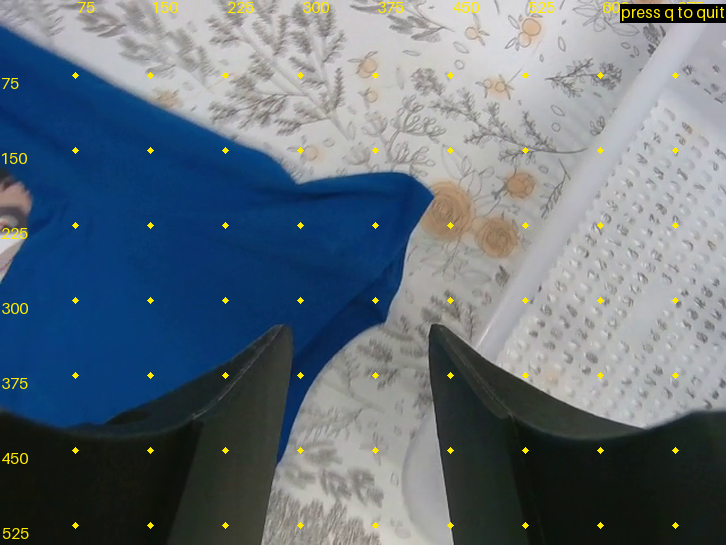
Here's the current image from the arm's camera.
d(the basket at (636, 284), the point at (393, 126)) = 20 centimeters
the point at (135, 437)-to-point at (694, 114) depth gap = 26 centimeters
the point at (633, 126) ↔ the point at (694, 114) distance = 5 centimeters
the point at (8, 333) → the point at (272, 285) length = 15 centimeters
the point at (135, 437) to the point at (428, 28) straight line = 31 centimeters
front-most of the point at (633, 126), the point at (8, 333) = The point at (8, 333)
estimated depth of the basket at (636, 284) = 31 centimeters
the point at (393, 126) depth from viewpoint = 29 centimeters
